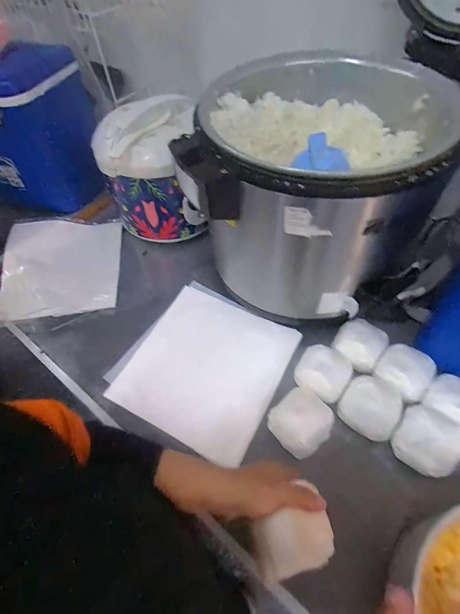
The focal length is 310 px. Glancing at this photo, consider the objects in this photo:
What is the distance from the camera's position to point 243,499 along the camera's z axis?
33.3 cm

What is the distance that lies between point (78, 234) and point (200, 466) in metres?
0.635

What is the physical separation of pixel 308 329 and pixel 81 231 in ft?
1.931

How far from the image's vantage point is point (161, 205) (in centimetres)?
64.4

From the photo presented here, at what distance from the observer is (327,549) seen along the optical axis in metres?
0.309

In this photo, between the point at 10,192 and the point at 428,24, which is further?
the point at 10,192

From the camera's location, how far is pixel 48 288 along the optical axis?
666mm

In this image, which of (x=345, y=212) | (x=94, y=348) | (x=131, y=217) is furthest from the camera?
(x=131, y=217)

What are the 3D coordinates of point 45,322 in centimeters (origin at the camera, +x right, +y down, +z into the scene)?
(-37.4, 3.1, 61.9)

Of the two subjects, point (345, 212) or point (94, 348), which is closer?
point (345, 212)

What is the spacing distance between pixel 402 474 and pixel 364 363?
6.49 inches

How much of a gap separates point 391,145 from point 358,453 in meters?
0.495

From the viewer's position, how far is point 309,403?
452 mm

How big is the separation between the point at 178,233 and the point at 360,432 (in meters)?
0.534

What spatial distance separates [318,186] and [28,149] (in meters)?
0.626

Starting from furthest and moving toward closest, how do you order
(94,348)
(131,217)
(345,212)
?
(131,217)
(94,348)
(345,212)

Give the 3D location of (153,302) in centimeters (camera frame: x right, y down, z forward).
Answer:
(-16.1, -1.0, 64.6)

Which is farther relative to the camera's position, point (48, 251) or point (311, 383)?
point (48, 251)

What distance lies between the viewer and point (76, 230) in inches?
29.50

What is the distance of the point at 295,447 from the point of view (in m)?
0.444

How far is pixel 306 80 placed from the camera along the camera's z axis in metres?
0.545

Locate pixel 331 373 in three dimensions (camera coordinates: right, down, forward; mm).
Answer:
(159, 104, 480)

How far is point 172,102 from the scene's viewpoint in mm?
618
